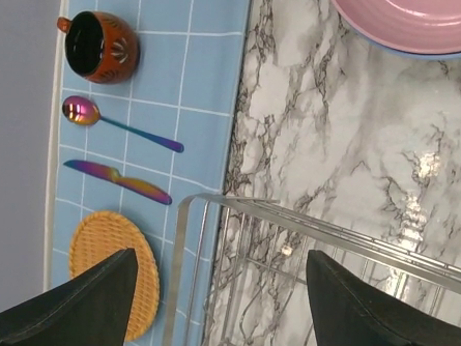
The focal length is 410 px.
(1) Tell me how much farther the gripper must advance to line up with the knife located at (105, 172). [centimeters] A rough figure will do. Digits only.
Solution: 31
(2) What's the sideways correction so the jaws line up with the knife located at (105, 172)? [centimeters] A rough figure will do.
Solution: left: 18
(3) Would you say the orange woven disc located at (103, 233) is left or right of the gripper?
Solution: left
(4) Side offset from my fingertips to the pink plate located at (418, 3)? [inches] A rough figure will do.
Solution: right: 6
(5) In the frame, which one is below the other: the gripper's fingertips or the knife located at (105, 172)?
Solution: the gripper's fingertips
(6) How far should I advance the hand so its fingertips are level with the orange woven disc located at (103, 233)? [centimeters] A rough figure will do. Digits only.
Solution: 25
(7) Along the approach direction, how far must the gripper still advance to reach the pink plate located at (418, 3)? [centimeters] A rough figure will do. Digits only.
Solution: 25
